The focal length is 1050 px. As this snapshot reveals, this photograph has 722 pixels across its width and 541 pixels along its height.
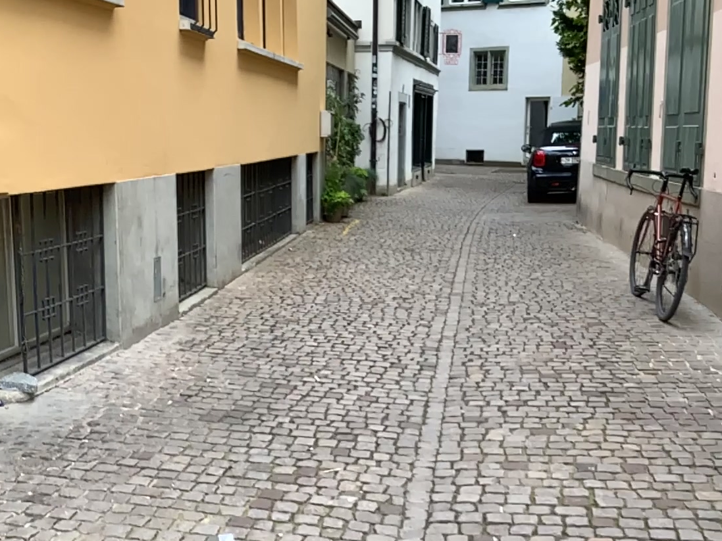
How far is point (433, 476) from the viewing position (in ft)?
14.2

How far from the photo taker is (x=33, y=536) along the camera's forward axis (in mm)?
3546

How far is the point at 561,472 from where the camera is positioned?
14.3 ft

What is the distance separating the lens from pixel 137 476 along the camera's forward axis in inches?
165

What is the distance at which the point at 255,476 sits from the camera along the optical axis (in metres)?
4.28

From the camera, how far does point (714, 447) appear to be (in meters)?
4.68

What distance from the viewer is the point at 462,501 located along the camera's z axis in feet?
13.3

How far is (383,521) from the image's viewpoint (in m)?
3.86
